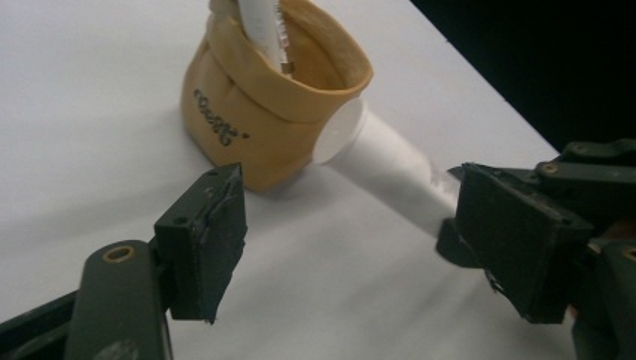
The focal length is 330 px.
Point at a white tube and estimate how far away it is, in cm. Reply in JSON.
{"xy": [360, 146], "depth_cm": 10.4}
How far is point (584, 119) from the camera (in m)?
0.709
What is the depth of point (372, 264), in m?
0.190
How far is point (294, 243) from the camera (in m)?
0.176
